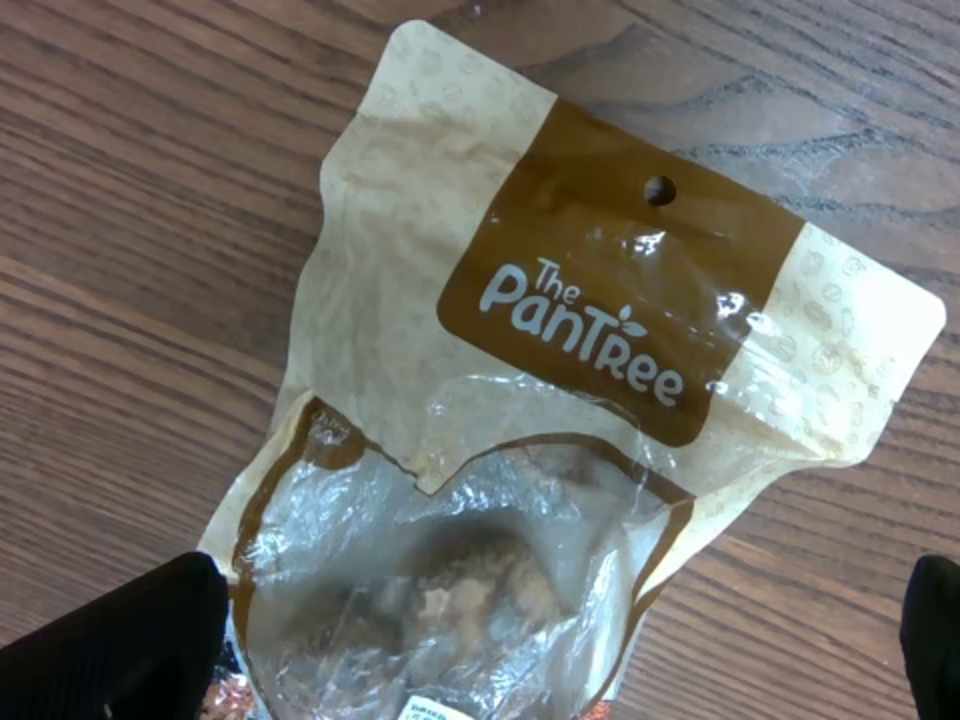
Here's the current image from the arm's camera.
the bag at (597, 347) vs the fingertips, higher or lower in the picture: Higher.
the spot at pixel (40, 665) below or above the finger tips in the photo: Below.
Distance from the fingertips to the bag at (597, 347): 3 in.
